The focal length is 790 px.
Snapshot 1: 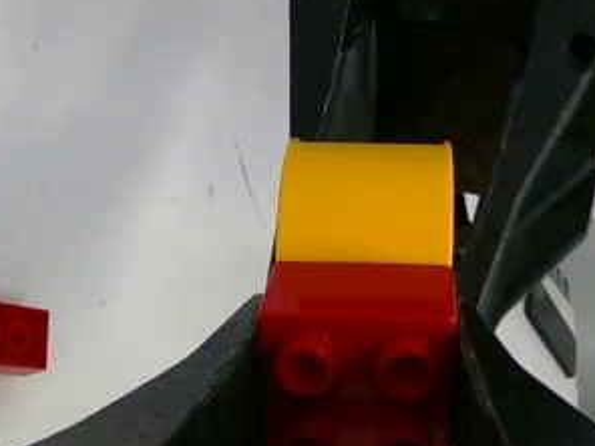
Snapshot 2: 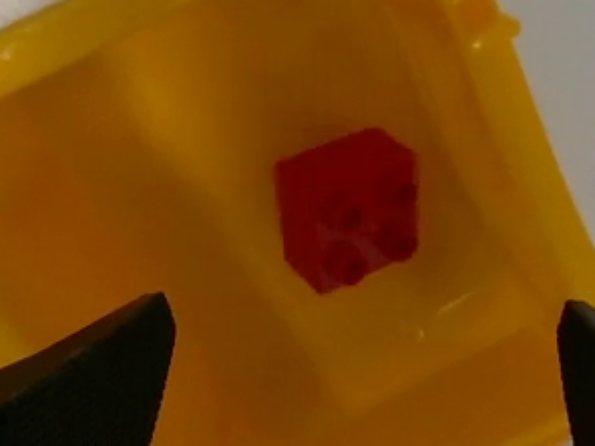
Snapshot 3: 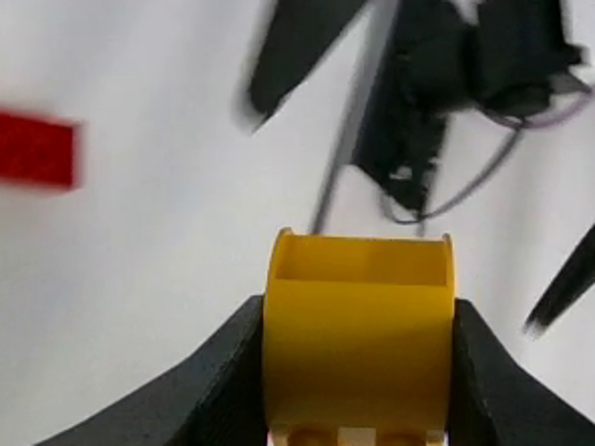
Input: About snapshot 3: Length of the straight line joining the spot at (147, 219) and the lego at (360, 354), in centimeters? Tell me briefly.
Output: Straight line: 31.5 cm.
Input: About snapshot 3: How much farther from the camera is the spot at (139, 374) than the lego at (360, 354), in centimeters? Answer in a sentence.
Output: It's 28.9 cm deeper.
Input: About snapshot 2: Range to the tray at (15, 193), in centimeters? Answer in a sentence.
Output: That's 18.9 cm.
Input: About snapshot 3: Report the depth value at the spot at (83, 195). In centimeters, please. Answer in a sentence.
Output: The spot at (83, 195) sits about 40.2 cm away.
